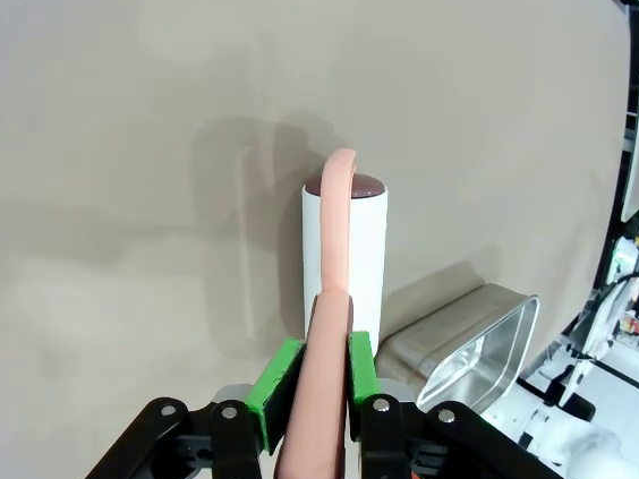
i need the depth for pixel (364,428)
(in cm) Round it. The camera is 10 centimeters from pixel (364,428).
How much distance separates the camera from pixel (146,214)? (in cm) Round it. The camera is 17 centimeters from pixel (146,214).
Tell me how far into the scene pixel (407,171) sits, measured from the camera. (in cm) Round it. I'd say 26 centimeters.
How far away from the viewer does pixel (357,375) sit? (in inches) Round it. Roughly 5 inches.
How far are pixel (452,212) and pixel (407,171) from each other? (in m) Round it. Roughly 0.07 meters.
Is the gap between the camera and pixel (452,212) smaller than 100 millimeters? No
